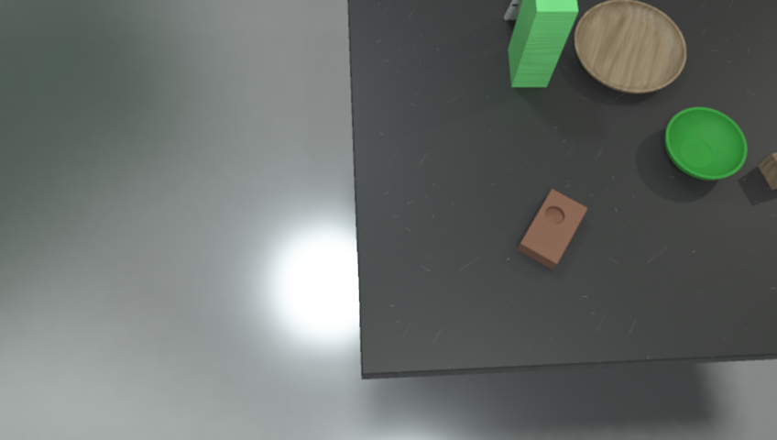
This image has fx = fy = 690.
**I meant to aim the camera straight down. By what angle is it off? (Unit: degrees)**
22

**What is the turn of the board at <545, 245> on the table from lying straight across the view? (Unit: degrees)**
58

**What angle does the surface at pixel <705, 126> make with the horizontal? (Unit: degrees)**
38

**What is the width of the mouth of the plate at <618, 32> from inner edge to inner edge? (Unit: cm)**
13

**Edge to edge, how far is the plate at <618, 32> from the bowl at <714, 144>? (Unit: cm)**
4

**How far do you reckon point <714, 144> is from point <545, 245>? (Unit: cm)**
26

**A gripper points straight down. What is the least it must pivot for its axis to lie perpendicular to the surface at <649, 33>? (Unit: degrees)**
0

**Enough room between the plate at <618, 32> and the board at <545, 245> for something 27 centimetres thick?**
no

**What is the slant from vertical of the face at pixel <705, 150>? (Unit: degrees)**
90

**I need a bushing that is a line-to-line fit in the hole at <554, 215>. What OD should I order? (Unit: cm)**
2

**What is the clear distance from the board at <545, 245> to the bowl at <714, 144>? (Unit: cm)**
12

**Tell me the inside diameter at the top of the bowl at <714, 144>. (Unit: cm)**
9

